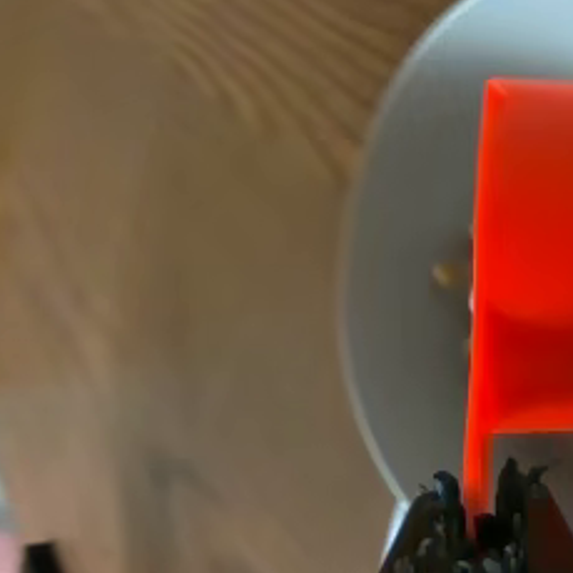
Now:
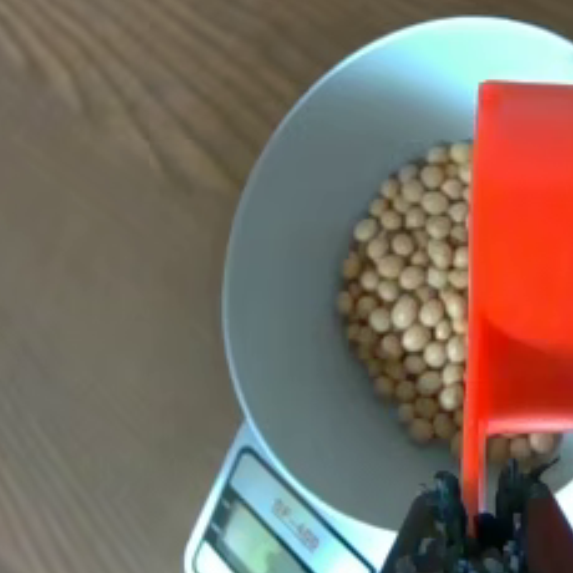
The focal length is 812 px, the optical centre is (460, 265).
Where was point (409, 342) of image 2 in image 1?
hidden
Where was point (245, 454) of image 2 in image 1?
hidden
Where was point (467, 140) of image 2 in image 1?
out of view
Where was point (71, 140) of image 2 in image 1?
[258, 162]
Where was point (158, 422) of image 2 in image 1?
[355, 431]
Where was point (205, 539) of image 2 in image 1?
hidden
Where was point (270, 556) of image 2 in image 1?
hidden
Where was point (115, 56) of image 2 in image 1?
[285, 73]
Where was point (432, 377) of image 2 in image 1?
hidden
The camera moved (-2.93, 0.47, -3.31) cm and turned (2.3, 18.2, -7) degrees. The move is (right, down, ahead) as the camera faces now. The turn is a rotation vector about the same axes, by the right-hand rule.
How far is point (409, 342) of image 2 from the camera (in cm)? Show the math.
Match in image 1: hidden, so can't triangulate
Estimated depth ≈ 21.9 cm
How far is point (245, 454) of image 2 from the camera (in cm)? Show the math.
Match in image 1: hidden, so can't triangulate
Estimated depth ≈ 28.0 cm
